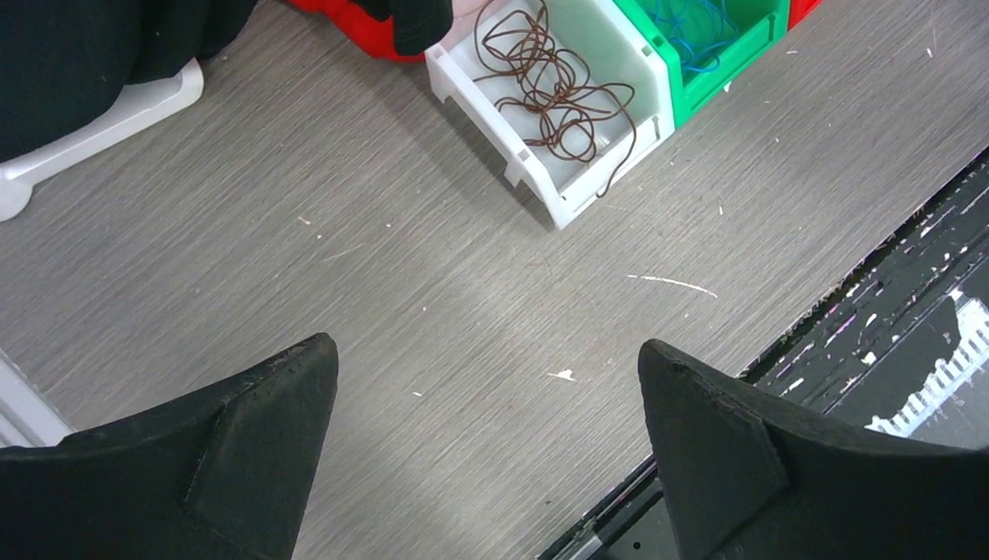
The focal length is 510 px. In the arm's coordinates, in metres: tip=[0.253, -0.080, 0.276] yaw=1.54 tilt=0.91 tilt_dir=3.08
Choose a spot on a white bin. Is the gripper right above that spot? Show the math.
White bin: at (591, 29)
Spot straight below the gripper: (478, 317)
Gap right in the picture ~ 0.082 m
Gap up in the picture ~ 0.211 m
Picture right, in the arm's axes = (cos(yaw), sin(yaw)) = (cos(1.54), sin(1.54)) = (0.031, 1.000)
Picture up, in the arm's axes = (-sin(yaw), cos(yaw)) = (-1.000, 0.031)
Move = gap right * picture right + gap up * picture up = 0.082 * (0.031, 1.000) + 0.211 * (-1.000, 0.031) = (-0.208, 0.089) m
Target = tip + move = (0.253, -0.080) + (-0.208, 0.089) = (0.045, 0.009) m
Distance to move = sqrt((-0.208)**2 + 0.089**2) = 0.226 m
Lined up (within 0.02 m)? 0.226 >= 0.02, so no
